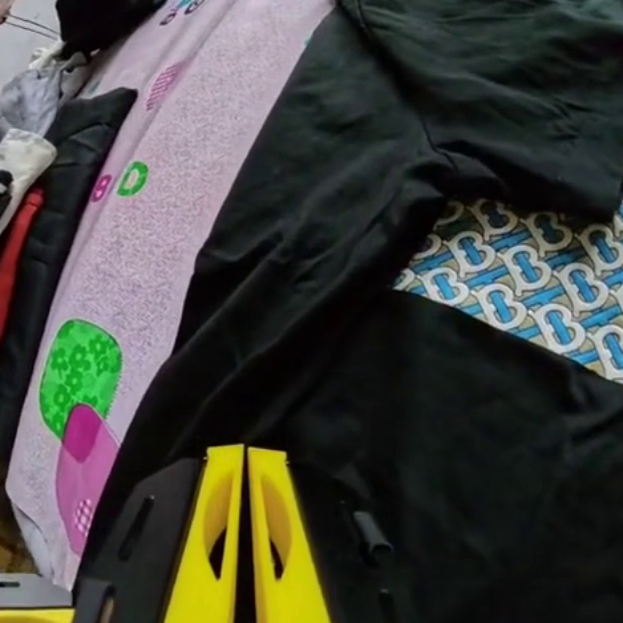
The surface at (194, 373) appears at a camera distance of 215 mm.
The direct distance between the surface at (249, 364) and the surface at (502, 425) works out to 127 mm.
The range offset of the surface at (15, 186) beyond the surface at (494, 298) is 236 mm.
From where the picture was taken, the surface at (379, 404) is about 165 mm away.
